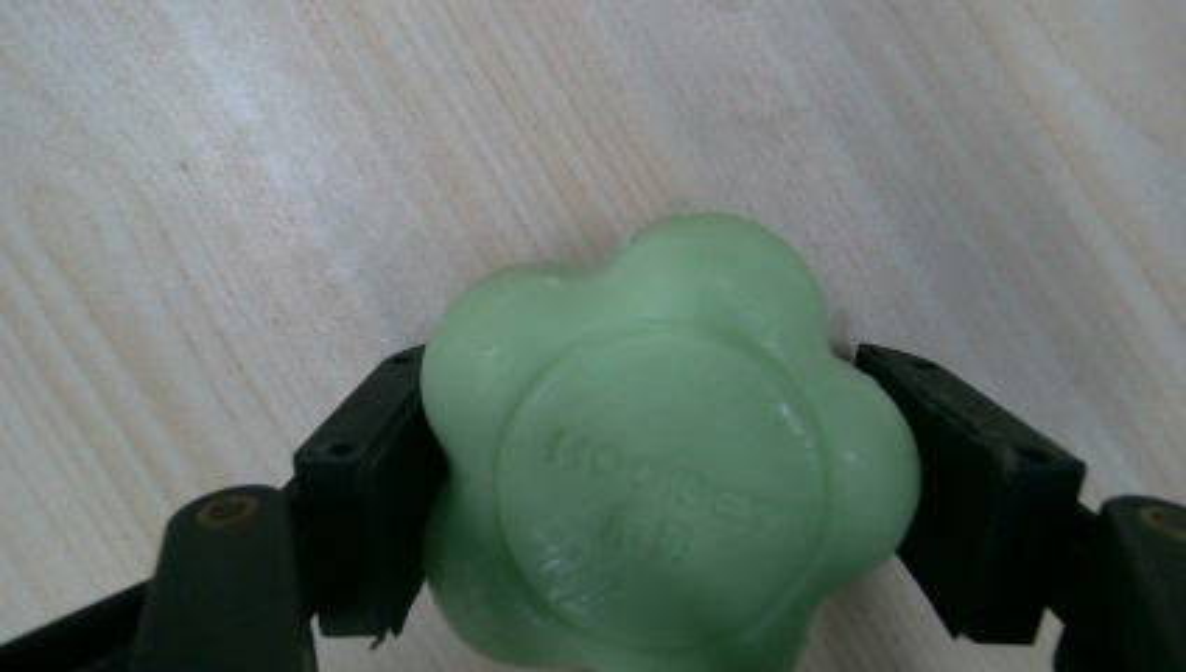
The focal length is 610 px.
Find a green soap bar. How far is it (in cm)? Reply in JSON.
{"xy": [681, 485], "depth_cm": 6.5}
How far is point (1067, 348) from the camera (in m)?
0.102
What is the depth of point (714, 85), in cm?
9.8
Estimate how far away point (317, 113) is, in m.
0.098
